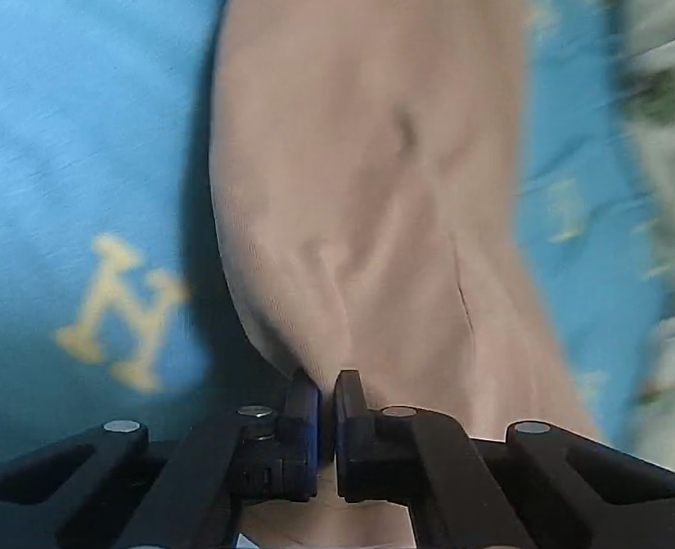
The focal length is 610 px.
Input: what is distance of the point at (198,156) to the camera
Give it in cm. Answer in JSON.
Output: {"answer_cm": 26.4}
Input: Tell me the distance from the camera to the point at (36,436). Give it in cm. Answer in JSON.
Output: {"answer_cm": 20.5}
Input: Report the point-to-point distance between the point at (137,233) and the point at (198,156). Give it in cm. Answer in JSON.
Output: {"answer_cm": 4.7}
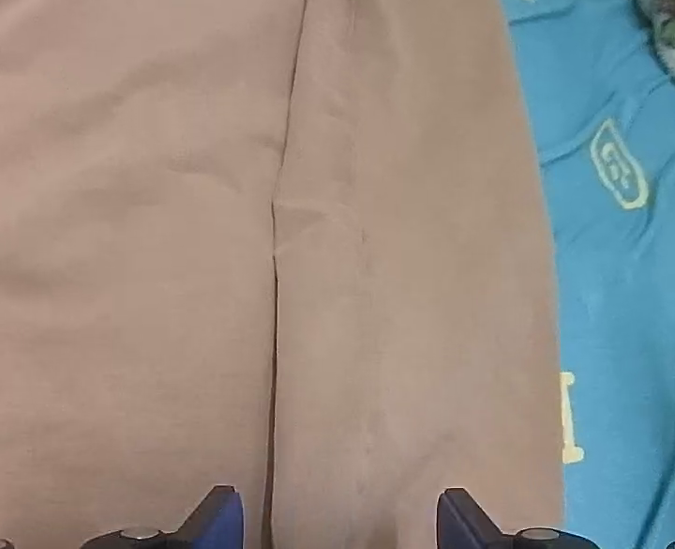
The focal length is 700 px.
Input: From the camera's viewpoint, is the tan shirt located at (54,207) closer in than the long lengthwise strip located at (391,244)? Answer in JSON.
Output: {"answer": true}
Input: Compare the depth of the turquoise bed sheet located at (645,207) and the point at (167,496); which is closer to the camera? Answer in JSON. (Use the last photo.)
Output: {"answer": "point at (167,496)"}
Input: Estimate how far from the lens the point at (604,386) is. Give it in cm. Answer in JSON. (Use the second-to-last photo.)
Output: {"answer_cm": 51.0}
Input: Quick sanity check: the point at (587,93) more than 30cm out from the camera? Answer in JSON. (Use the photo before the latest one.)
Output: {"answer": true}
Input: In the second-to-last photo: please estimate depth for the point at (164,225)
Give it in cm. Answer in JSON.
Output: {"answer_cm": 25.1}
